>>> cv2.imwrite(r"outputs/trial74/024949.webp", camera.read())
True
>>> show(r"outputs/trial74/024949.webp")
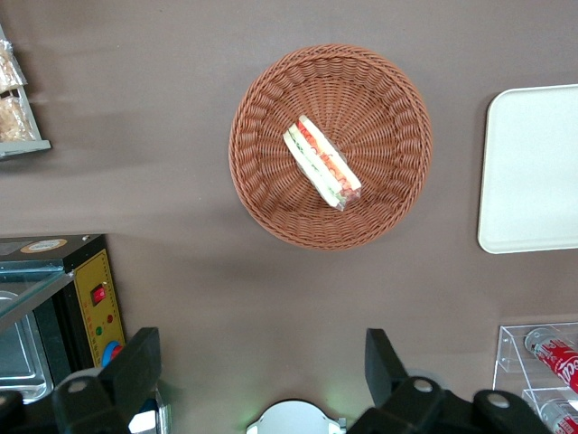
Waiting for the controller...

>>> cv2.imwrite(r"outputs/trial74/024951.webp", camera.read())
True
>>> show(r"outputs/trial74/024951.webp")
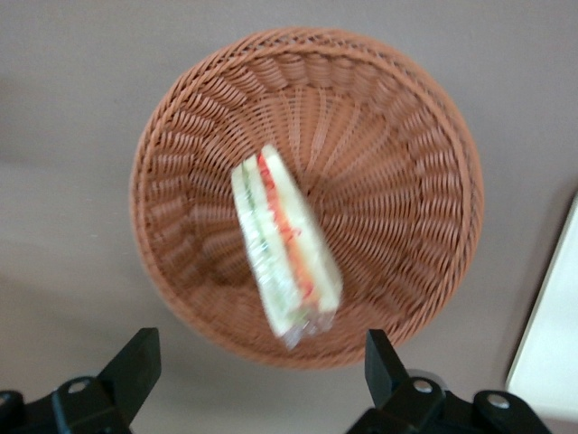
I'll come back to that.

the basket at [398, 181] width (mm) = 287
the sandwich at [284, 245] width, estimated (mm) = 59
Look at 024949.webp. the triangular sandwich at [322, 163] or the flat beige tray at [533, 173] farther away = flat beige tray
